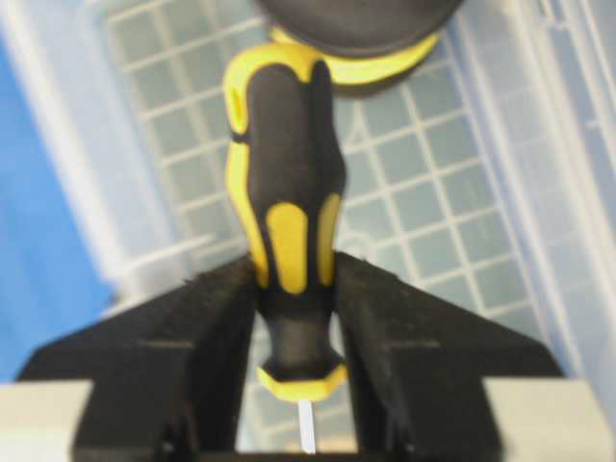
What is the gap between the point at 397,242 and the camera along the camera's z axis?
30.0cm

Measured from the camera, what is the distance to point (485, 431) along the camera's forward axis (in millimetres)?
77

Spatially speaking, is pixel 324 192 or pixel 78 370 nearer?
pixel 78 370

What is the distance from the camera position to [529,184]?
29.0 cm

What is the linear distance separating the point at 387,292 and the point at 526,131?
0.662 ft

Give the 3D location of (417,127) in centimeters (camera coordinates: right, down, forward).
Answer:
(5.3, -5.3, 29.2)

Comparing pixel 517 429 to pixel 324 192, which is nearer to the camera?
pixel 517 429

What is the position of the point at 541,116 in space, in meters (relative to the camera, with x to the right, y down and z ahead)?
(0.108, -0.056, 0.284)

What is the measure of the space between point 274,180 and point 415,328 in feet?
0.148

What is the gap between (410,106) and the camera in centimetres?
29.1

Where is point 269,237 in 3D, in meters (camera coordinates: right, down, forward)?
(-0.007, -0.001, 0.130)

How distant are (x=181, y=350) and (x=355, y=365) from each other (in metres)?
0.046

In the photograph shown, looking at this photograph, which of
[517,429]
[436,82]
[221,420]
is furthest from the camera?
[436,82]

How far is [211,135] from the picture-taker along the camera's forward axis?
0.304 metres

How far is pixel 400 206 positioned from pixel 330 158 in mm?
177

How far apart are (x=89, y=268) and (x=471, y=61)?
0.211 m

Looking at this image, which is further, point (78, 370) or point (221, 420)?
point (221, 420)

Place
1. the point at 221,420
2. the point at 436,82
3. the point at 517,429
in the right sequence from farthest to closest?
the point at 436,82 > the point at 221,420 > the point at 517,429

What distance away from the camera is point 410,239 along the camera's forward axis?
0.299 meters

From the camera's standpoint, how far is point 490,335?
0.297ft

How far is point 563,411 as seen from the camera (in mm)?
76

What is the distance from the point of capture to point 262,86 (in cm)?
12.0
